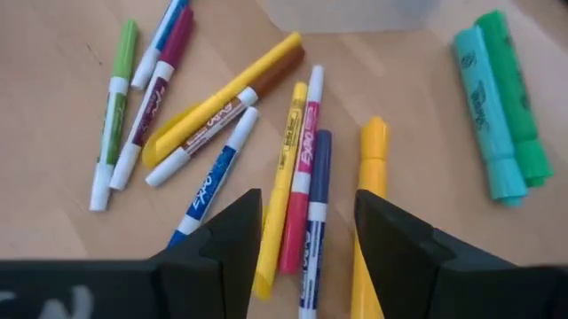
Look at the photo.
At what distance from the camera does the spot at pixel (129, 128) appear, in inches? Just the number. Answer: 7.8
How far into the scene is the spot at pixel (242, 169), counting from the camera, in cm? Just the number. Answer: 19.1
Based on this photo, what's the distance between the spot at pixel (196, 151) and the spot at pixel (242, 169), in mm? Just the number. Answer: 33
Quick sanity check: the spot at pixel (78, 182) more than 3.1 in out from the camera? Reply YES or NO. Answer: YES
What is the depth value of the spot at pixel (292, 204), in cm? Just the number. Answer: 17.5
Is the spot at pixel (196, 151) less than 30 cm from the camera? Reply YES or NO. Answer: YES
